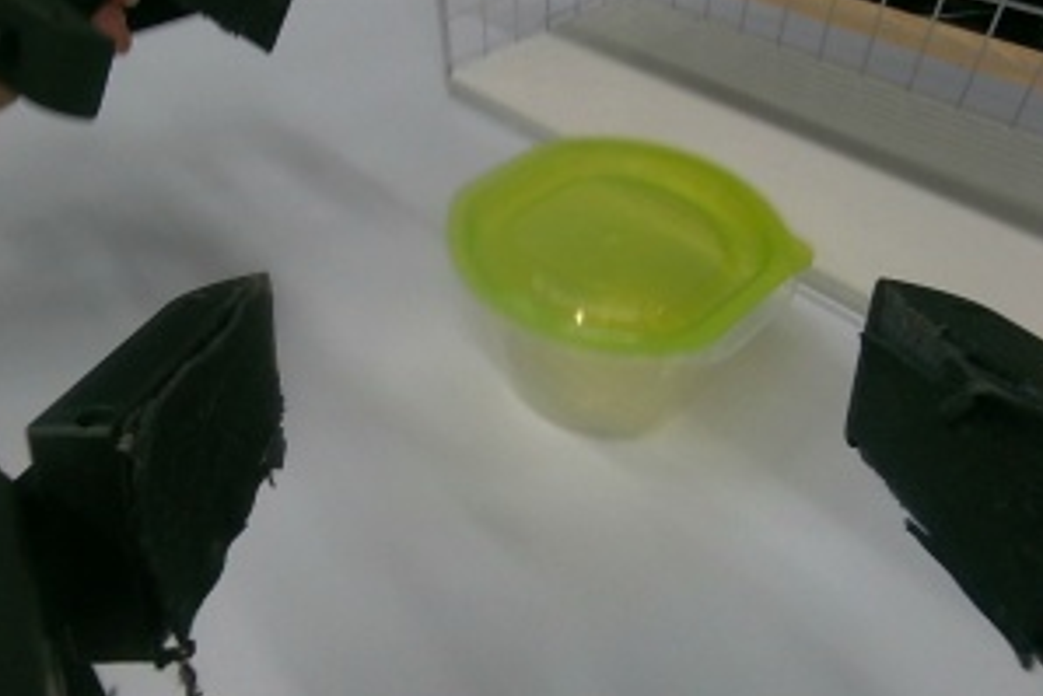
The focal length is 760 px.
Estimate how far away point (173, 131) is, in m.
0.420
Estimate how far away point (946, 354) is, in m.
0.078
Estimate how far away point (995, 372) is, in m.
0.073
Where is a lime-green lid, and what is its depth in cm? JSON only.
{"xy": [617, 243], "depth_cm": 24.8}
